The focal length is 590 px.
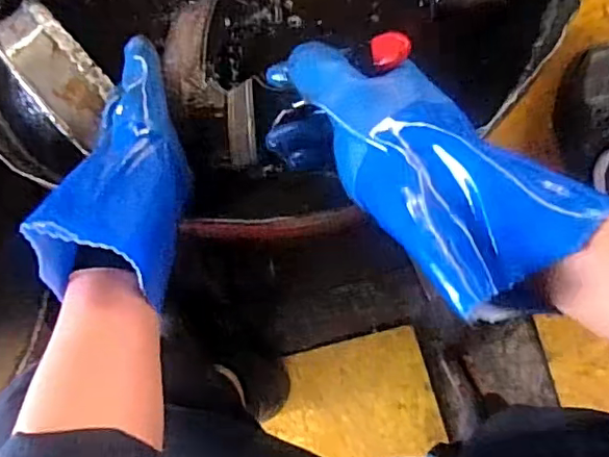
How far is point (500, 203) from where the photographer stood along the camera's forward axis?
0.986 feet

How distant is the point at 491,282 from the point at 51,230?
24.2 centimetres

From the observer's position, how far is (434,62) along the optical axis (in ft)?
1.667

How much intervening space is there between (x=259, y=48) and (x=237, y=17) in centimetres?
3.4

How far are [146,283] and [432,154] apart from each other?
190 millimetres

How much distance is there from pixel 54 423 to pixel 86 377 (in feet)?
0.093

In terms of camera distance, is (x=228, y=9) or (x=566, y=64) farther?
(x=566, y=64)

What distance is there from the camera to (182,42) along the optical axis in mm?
485

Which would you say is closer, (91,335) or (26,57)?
(91,335)

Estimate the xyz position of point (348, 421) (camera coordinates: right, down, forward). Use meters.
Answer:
(0.057, 0.256, 0.805)

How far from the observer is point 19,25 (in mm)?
490

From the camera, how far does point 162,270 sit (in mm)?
394

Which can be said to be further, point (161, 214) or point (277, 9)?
point (277, 9)

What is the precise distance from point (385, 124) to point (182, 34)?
0.245m

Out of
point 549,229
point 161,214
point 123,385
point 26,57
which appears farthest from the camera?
point 26,57

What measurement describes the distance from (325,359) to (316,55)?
0.530 m

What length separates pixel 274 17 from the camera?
0.515 meters

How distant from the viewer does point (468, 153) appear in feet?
1.009

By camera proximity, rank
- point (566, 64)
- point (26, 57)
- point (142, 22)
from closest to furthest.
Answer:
point (26, 57) < point (142, 22) < point (566, 64)

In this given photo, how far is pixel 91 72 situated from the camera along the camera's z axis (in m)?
0.475

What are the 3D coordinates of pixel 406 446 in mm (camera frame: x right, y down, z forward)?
(131, 281, 788)

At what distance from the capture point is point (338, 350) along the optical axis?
814 mm

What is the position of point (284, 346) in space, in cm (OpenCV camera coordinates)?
(-2.8, 15.9, 81.2)
